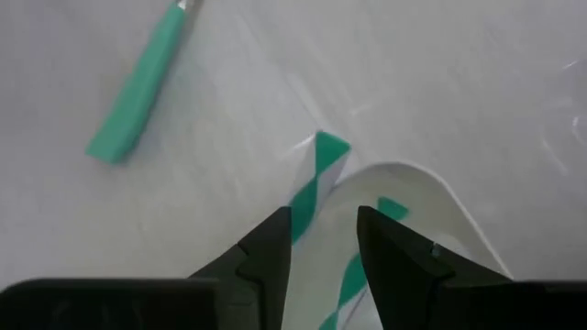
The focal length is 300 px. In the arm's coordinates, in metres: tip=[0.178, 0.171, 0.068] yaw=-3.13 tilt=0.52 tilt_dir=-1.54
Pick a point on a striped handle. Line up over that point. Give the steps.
Striped handle: pixel (314, 179)
Where the gripper would land: (314, 214)
Offset right in the image ≈ -0.001 m
Offset up in the image ≈ 0.022 m
Image right, in the arm's axes = (cos(yaw), sin(yaw)) = (cos(-3.13), sin(-3.13)) = (-1.000, -0.012)
Image up, in the arm's axes = (-sin(yaw), cos(yaw)) = (0.012, -1.000)
Move = offset right × image right + offset up × image up = -0.001 × (-1.000, -0.012) + 0.022 × (0.012, -1.000) = (0.001, -0.022) m
Target = tip + move = (0.178, 0.171) + (0.001, -0.022) = (0.179, 0.149) m
Distance to move = √(0.001² + (-0.022)²) = 0.022 m
Lined up before the move (within 0.02 m)? 0.022 ≥ 0.02, so no
